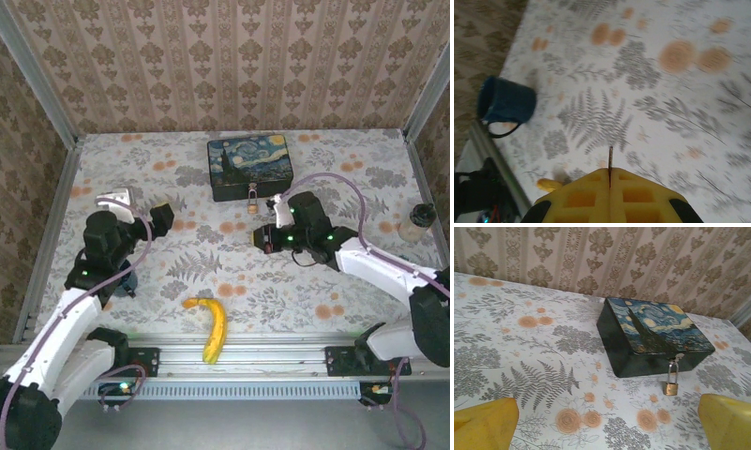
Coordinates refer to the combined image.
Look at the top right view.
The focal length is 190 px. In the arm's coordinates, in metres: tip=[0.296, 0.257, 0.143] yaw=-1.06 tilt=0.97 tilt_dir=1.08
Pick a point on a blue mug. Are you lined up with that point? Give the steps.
Blue mug: at (504, 105)
Where the gripper would land, going straight down: (689, 172)
Gap right in the image: about -0.289 m
Gap up in the image: about 0.120 m
Image right, in the arm's axes = (cos(yaw), sin(yaw)) = (cos(-1.06), sin(-1.06)) = (0.489, -0.872)
Image up, in the arm's axes = (-sin(yaw), cos(yaw)) = (0.872, 0.489)
Move = gap right * image right + gap up * image up = -0.289 * (0.489, -0.872) + 0.120 * (0.872, 0.489) = (-0.037, 0.311) m
Goal = tip + move = (0.296, 0.257) + (-0.037, 0.311) = (0.259, 0.568) m
Length of the move = sqrt((-0.037)^2 + 0.311^2) = 0.313 m
Lined up (within 0.02 m)? 0.313 >= 0.02, so no
